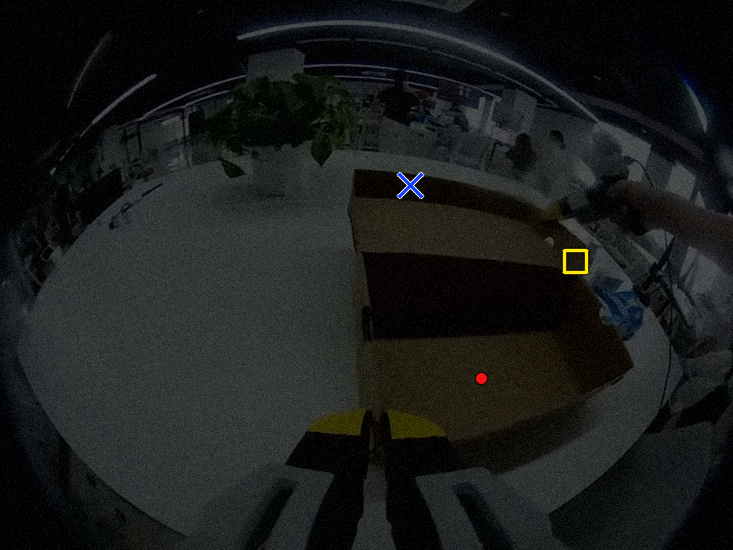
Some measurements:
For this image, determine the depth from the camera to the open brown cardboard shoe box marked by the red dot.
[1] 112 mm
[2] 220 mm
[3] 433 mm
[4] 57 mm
[2]
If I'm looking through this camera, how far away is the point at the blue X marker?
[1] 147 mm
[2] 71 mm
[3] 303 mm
[3]
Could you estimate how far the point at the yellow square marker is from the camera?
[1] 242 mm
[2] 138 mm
[1]
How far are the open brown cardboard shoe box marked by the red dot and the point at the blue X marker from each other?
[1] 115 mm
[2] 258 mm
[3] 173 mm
[2]
